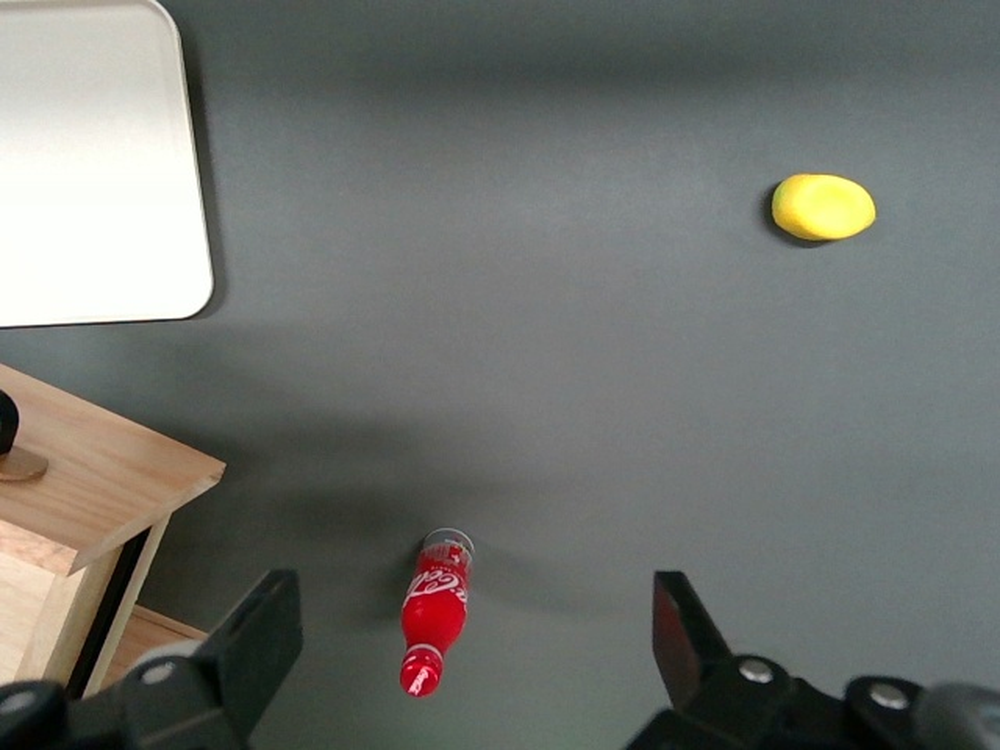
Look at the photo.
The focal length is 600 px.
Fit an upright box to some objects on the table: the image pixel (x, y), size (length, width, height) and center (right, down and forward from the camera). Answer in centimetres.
red coca-cola bottle: [433, 610], [4.7, 4.1, 18.7], [-5.1, 18.2, 50.4] cm
yellow lemon: [808, 205], [7.8, 5.2, 4.3], [27.5, -14.3, 51.6] cm

